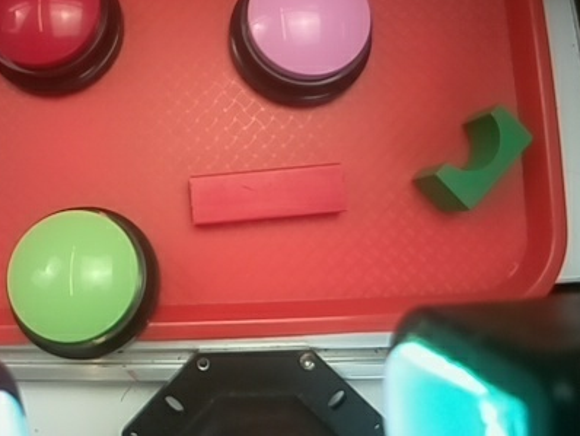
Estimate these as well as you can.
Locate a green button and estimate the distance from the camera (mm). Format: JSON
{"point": [75, 279], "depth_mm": 228}
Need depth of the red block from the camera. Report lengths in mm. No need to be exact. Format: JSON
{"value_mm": 287}
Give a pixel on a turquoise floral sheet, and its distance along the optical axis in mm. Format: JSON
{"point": null, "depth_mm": null}
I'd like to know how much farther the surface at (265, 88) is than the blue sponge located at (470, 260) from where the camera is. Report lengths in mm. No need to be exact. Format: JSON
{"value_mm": null}
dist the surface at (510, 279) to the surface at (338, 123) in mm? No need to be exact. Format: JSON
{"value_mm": 145}
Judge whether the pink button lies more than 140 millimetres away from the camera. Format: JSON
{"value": true}
